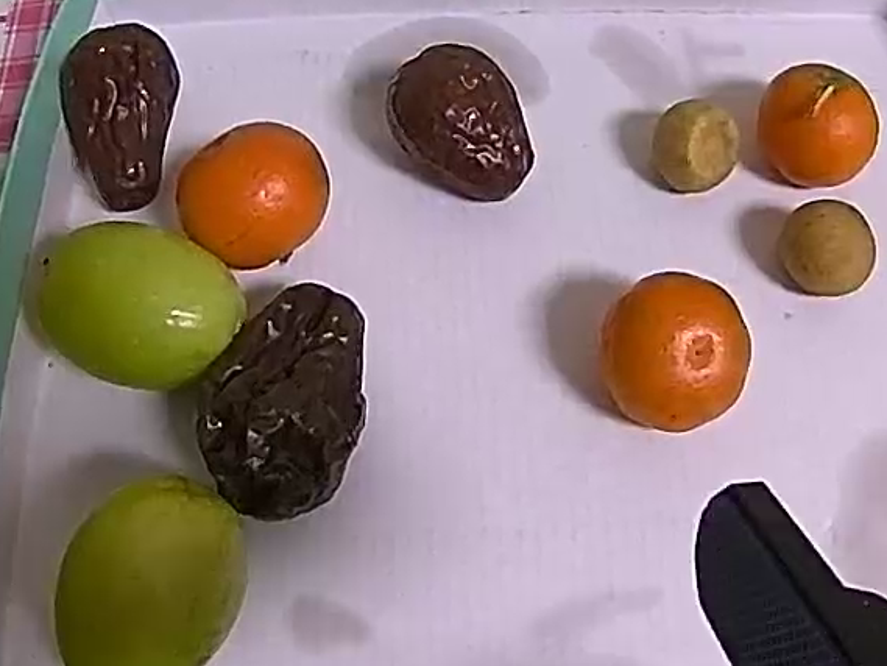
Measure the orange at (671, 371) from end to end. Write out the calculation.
Actual size ≈ 3.7 cm
Edges: (663, 430), (685, 274)
Apparent size = sqrt((685 - 663)^2 + (430 - 274)^2) = 158 px
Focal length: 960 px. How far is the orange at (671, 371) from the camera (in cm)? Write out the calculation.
Depth = focal length * actual size / apparent size = 960 * 3.7 / 158 = 22.5 cm
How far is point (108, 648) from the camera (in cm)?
18.1
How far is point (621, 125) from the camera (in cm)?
27.7
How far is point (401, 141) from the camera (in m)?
0.26
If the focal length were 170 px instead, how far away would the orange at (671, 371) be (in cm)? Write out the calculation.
Depth = focal length * actual size / apparent size = 170 * 3.7 / 158 = 4.0 cm
